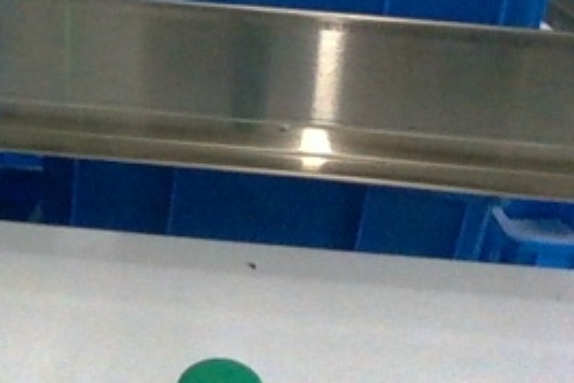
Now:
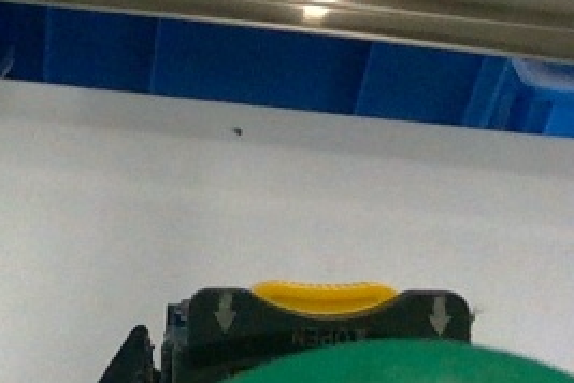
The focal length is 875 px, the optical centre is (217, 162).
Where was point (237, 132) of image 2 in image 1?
[252, 266]
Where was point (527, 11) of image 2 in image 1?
[488, 155]
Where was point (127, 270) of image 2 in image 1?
[162, 378]
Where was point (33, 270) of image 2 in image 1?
[82, 379]
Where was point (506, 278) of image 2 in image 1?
out of view
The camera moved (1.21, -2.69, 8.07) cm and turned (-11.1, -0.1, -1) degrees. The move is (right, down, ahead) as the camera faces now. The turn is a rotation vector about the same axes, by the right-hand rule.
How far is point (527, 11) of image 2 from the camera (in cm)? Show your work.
In image 1: (488, 155)
Lens distortion: small
With the camera's turn undone = (488, 155) rotated by (11.1, 0.1, 1) degrees = (497, -12)
Shift in x = 497 - 527 = -30 px
Pixels from centre = 497 - 217 = 280 px
Depth = (focal length · move right - pixels from centre · move ahead) / shift = (875 · 1.21 - 280 · 8.07) / (-30) = (1058.75 - 2259.6) / (-30) = -1200.85 / (-30) = 40.0 cm
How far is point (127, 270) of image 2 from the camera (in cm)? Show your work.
In image 1: (162, 378)
Lens distortion: small
With the camera's turn undone = (162, 378) rotated by (11.1, 0.1, 1) degrees = (163, 203)
Shift in y = 203 - 270 = -67 px
Pixels from centre = 203 - 162 = 41 px
Depth = (focal length · move down - pixels from centre · move ahead) / shift = (875 · (-2.69) - 41 · 8.07) / (-67) = (-2353.75 - 330.87) / (-67) = -2684.62 / (-67) = 40.1 cm
